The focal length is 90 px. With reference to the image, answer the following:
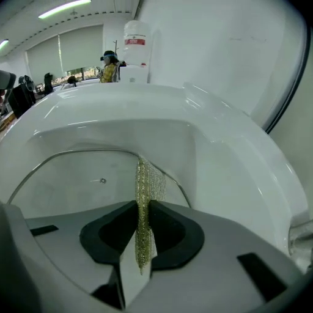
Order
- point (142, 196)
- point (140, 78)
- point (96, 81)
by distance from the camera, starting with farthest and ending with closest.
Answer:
point (96, 81) → point (140, 78) → point (142, 196)

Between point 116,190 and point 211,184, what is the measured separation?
0.169 metres

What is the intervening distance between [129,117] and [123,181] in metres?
0.115

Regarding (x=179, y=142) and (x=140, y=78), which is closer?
(x=179, y=142)

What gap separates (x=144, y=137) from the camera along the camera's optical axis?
0.548ft

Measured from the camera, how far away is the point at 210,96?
0.239 m

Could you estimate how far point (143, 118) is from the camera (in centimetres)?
15.9

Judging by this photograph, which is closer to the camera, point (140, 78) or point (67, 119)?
point (67, 119)

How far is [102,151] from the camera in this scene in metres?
0.143

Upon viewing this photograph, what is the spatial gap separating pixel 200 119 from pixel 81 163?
264 millimetres

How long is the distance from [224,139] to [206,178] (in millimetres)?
83

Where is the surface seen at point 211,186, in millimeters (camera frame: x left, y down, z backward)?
(-101, 54, -155)

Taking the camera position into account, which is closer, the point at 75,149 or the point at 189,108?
the point at 75,149

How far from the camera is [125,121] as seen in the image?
0.145 meters

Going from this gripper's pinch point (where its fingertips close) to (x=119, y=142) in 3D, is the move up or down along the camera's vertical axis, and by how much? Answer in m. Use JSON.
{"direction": "up", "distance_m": 0.078}

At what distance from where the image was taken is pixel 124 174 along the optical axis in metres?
0.157

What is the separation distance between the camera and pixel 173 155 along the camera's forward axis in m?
0.198

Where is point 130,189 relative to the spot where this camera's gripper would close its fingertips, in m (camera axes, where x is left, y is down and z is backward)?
(0.024, 0.007, -0.050)

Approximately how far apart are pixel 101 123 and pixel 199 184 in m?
0.214

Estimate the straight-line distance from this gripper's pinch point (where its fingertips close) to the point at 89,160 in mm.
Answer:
105

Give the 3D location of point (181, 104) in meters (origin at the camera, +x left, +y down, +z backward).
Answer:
(-0.074, -0.147, -0.246)

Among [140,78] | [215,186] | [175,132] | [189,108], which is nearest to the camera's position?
[215,186]

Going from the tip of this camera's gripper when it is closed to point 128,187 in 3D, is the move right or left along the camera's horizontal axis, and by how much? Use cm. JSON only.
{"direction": "left", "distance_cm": 2.8}

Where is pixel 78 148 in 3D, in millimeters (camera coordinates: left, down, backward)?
(132, -14, -123)

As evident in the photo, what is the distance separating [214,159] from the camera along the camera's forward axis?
0.501 ft

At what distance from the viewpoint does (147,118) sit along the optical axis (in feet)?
0.529

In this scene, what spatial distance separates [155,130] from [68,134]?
0.154 metres
